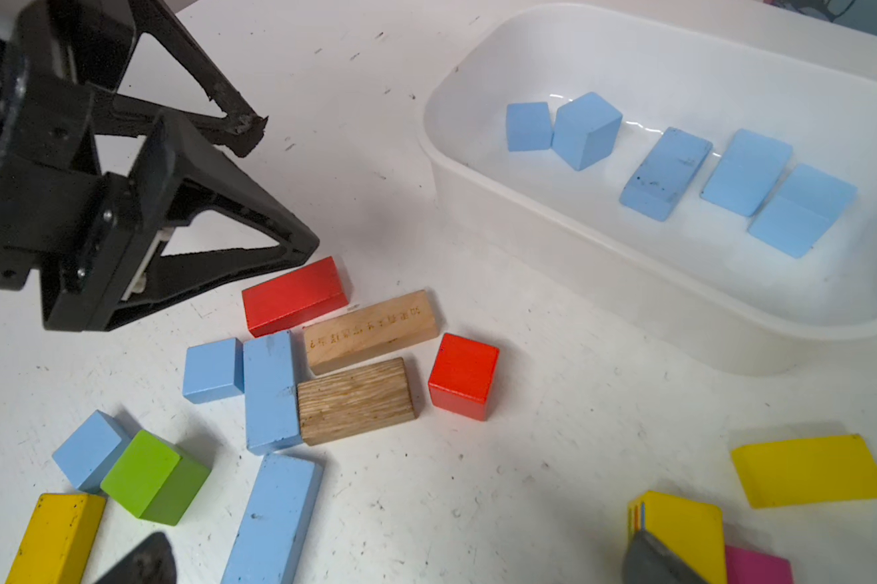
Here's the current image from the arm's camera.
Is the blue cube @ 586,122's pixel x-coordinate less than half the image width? No.
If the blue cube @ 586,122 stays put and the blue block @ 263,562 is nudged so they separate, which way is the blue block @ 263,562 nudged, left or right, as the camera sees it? Left.
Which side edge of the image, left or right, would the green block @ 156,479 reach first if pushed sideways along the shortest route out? Left.
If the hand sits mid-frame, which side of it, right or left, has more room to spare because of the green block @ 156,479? Right.
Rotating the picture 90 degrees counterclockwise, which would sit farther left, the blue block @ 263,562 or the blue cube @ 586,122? The blue cube.
